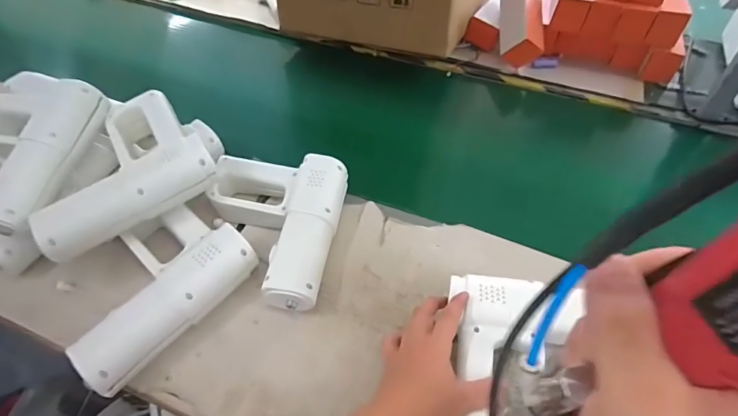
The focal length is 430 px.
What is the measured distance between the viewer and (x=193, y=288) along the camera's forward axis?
1.562 feet

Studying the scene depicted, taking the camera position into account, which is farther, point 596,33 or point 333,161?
point 596,33

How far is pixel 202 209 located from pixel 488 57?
2.097 ft

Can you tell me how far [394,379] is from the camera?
1.371 ft

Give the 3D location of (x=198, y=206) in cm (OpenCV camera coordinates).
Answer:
(-24.2, -0.3, 60.7)

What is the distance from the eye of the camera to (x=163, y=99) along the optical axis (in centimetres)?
60.8

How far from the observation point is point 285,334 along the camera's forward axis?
49.3cm

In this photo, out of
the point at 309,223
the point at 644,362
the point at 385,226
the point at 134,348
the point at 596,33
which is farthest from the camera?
the point at 596,33

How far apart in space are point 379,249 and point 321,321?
0.123 metres

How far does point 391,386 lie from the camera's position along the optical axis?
0.413 metres

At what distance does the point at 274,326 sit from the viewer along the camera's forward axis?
0.495 meters

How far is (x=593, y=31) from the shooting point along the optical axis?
2.739 ft

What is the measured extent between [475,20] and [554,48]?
0.174 metres

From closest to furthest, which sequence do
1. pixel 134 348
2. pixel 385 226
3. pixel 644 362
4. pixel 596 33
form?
pixel 644 362, pixel 134 348, pixel 385 226, pixel 596 33

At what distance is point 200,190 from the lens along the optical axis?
0.561 meters

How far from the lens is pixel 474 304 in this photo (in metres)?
0.457

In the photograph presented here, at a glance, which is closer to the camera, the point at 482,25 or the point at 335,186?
the point at 335,186

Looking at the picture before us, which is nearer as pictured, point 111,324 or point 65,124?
point 111,324

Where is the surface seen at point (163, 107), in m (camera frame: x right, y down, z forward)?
(-0.286, -0.140, 0.597)

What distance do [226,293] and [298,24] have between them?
632 millimetres

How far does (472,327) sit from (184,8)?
3.634ft

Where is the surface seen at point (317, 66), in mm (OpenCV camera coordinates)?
(-118, -324, 983)

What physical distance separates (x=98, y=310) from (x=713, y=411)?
61.0 cm
